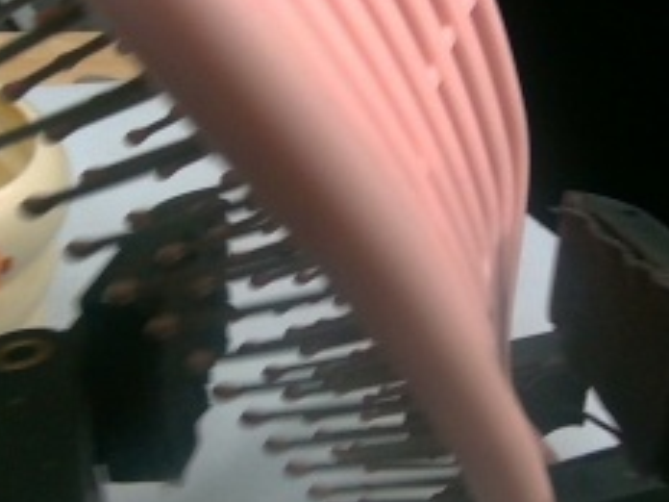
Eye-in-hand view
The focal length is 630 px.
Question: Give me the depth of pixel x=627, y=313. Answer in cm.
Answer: Measured from the camera, pixel x=627, y=313 is 8.5cm away.

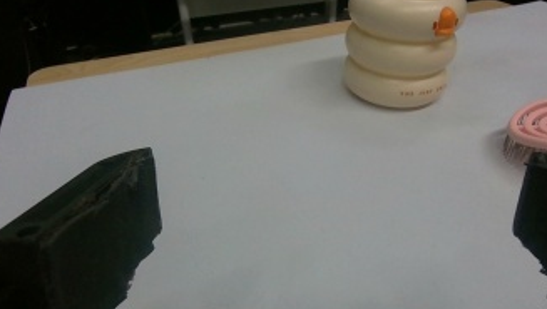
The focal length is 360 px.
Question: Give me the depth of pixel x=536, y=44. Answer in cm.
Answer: Measured from the camera, pixel x=536, y=44 is 45.2cm away.

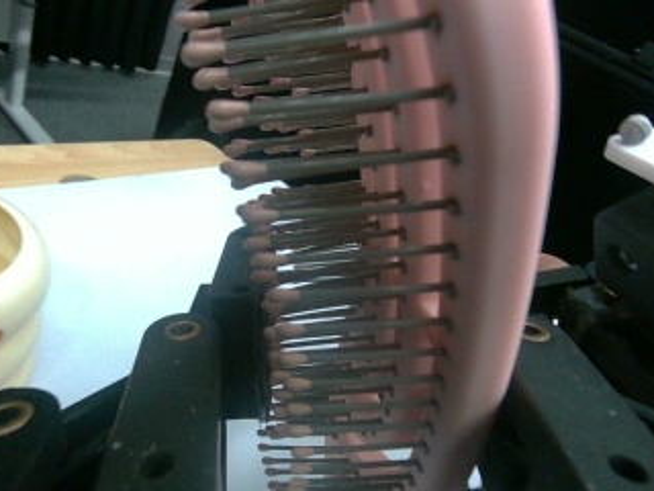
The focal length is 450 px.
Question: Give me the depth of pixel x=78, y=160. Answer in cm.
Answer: Measured from the camera, pixel x=78, y=160 is 45.7cm away.

